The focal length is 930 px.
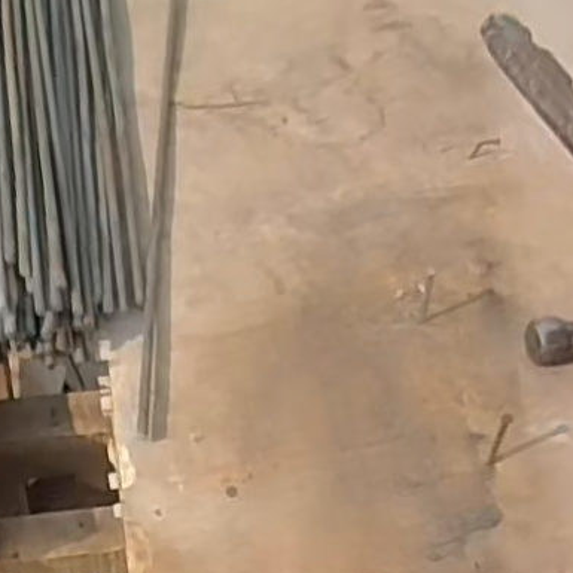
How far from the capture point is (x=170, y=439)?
0.572 m

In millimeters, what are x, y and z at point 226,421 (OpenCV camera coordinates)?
(-37, 85, 581)

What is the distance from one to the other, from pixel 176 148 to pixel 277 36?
0.174 metres

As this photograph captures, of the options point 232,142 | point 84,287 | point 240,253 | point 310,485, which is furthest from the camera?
point 232,142

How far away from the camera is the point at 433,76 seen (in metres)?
0.822

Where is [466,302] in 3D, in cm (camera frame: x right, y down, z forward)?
(12.1, 1.3, 66.0)

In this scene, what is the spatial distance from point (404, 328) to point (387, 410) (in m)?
0.070

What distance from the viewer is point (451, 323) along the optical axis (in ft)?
2.129

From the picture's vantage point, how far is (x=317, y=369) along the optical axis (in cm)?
61.0

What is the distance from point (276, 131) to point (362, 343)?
0.225 meters

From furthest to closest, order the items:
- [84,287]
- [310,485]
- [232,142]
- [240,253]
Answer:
[232,142]
[240,253]
[84,287]
[310,485]

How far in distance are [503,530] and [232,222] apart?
29.9 centimetres

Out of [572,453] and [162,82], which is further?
[162,82]

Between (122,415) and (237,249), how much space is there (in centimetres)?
16.4

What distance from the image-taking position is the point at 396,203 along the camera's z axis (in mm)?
724

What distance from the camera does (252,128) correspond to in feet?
2.545

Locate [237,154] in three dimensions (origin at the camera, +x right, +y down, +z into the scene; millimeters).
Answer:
(-40, -102, 755)

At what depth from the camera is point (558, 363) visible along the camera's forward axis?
62.2 cm

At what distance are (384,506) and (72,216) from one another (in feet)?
0.979

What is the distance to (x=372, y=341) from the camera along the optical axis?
24.80 inches

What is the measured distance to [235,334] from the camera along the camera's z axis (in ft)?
2.074

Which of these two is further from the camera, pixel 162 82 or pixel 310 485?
pixel 162 82
